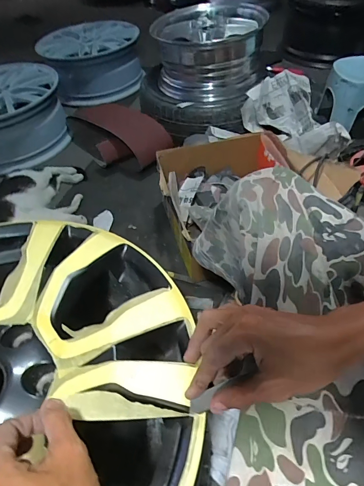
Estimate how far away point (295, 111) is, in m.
1.115
